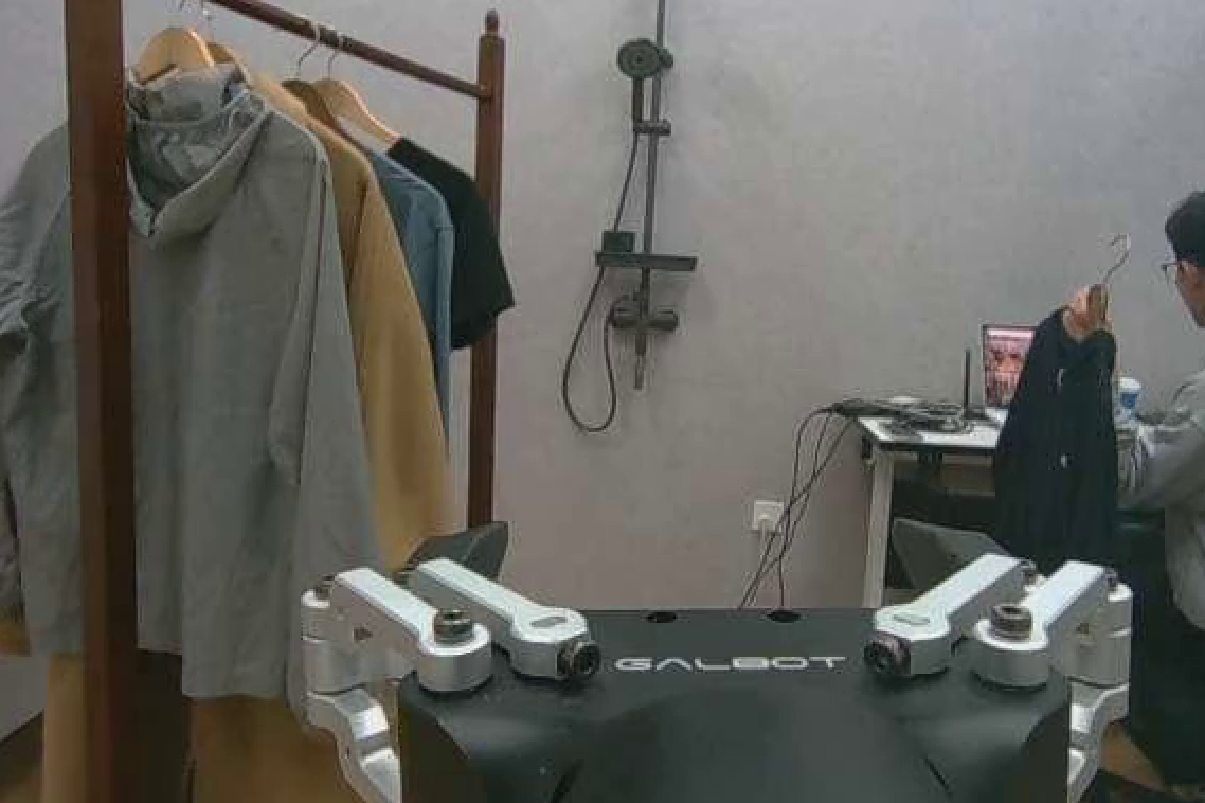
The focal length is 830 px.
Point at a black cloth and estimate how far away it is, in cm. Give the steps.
Pixel: (1059, 445)
Edge pixels: (998, 442), (1114, 442)
Size in the image = 1114 - 998 = 116 px
True size ≈ 20.0 cm
Depth = focal length · true size / size in the image = 830 · 20.0 / 116 = 143.1 cm
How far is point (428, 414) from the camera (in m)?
1.001
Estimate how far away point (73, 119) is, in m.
0.836
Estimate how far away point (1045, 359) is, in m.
1.462
